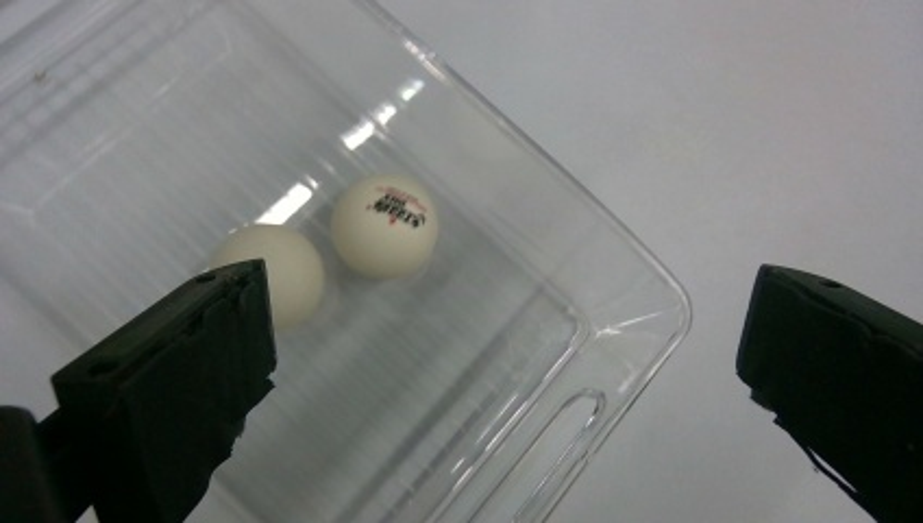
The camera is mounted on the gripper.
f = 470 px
**Question:** Where is the tray seen at [201, 114] relative to the white ping-pong ball seen at [386, 223] in the image, left or right?
**Answer:** left

**Question:** How should the plain white ball seen at [271, 242] be displaced, using the camera's left/right, up/down and forward/back directions, so that it sits where the tray seen at [201, 114] is? I need it in cm. Count right and up and forward as positive.
**Answer:** (-4.2, 5.7, 2.7)

**Question:** Is the measured width of the white ping-pong ball seen at [386, 223] below 2 cm?
**Answer:** No

**Question:** Which direction in the image, down or up, should the tray seen at [201, 114] be moved toward the white ping-pong ball seen at [386, 223]?
**Answer:** down

